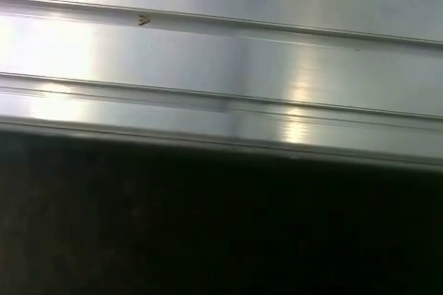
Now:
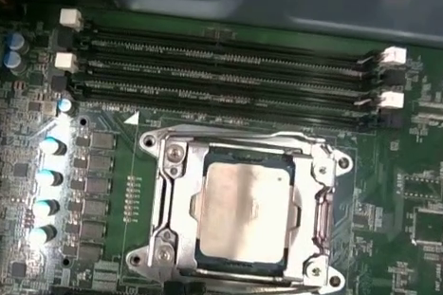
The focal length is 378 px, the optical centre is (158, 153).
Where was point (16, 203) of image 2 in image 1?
out of view
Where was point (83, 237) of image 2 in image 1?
out of view
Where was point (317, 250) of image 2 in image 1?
out of view
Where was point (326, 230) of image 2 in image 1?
out of view
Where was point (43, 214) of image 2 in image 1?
out of view
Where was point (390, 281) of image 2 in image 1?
out of view
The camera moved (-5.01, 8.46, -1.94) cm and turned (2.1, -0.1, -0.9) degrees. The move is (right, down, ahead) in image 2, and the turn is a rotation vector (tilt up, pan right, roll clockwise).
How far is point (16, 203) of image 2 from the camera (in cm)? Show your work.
Same point in image 1: out of view, so can't triangulate
Depth by eye ~ 17.6 cm
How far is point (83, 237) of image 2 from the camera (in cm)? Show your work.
Same point in image 1: out of view, so can't triangulate
Depth by eye ~ 17.3 cm
